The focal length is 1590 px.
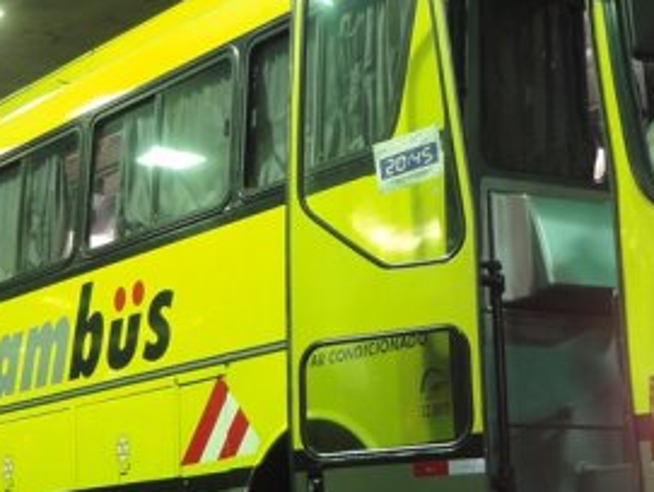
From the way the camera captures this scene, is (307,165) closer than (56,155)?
Yes

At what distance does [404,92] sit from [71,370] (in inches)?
116

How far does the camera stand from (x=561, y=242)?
6286 millimetres

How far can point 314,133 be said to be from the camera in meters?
6.98

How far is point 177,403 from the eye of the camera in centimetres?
768

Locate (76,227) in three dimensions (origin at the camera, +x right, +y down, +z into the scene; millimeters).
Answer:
(-1382, -102, 8810)

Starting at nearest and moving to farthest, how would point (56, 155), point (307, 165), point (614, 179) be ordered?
point (614, 179)
point (307, 165)
point (56, 155)

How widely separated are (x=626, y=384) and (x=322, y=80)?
7.16ft

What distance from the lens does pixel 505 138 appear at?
6.50m

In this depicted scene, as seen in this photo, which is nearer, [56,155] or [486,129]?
[486,129]

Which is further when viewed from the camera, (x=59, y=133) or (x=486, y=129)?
(x=59, y=133)

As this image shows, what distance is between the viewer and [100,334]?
838cm

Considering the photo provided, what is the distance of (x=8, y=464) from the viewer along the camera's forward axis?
29.9 ft

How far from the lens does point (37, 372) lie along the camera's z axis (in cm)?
893

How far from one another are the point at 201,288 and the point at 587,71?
2.25 metres

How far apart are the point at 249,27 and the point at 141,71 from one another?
3.51 feet

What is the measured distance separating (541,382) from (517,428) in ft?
0.78

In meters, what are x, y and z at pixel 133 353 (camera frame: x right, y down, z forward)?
(-0.97, 0.54, 8.09)

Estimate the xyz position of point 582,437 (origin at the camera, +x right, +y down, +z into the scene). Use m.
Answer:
(1.02, 0.76, 6.32)

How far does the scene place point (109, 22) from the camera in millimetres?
16201

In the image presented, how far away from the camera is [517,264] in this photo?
618 centimetres

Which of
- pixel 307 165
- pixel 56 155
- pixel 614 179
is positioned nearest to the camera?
pixel 614 179

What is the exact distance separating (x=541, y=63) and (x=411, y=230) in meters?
0.97
